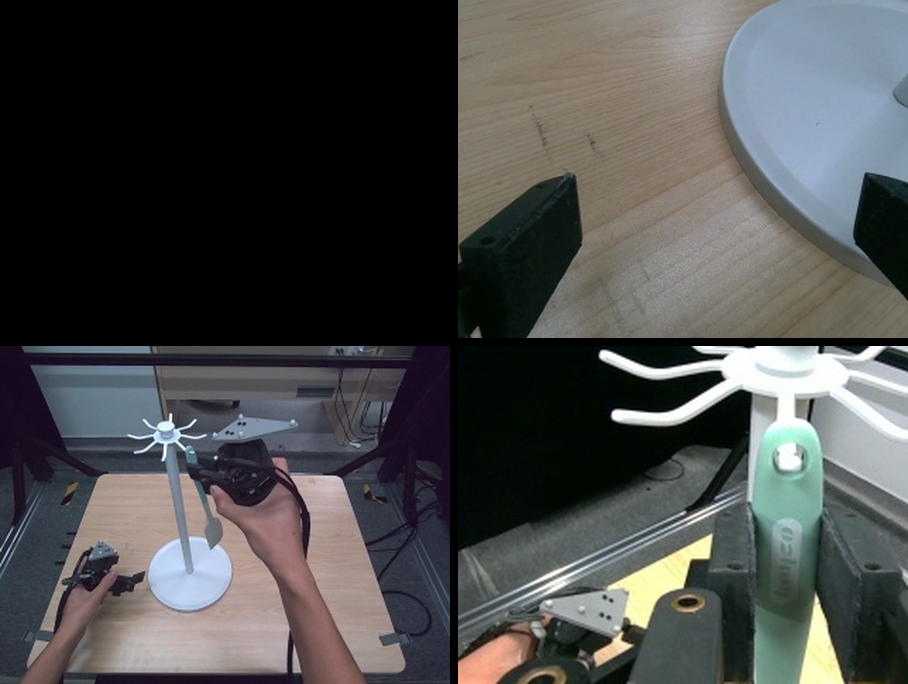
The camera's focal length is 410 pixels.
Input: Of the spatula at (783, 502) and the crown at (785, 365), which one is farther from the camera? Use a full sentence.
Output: Of the pair the crown at (785, 365) and the spatula at (783, 502), the one farther out is the crown.
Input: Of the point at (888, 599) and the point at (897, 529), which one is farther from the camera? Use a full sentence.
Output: Of the pair the point at (897, 529) and the point at (888, 599), the one farther out is the point at (897, 529).
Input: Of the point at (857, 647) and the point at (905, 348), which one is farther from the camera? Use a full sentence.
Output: Of the pair the point at (905, 348) and the point at (857, 647), the one farther out is the point at (905, 348).
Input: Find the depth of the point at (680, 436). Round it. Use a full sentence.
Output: Seen from the camera, the point at (680, 436) lies at a depth of 1.8 m.
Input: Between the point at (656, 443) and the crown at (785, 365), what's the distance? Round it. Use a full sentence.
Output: The point at (656, 443) and the crown at (785, 365) are 1.6 m apart.
